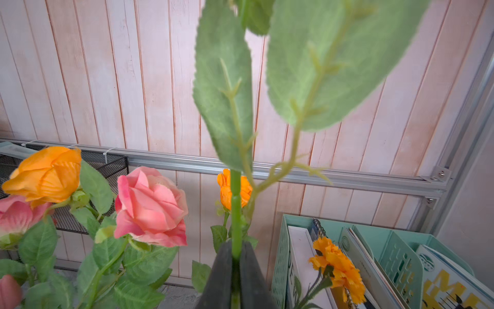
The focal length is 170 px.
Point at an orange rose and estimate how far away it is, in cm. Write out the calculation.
Location: (45, 178)
Edges: (37, 152), (48, 201)
Apparent size = √((48 − 37)² + (201 − 152)²) = 50 px
True size ≈ 5.4 cm
Distance from the camera = focal length × true size ÷ apparent size = 170 × 5.4 ÷ 50 = 18.4 cm
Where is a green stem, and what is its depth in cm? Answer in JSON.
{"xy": [234, 250], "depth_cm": 8.1}
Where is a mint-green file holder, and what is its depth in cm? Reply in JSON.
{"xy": [391, 246], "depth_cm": 39.5}
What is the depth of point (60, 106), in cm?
47.8
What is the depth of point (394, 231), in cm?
39.9
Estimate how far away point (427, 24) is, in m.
0.330
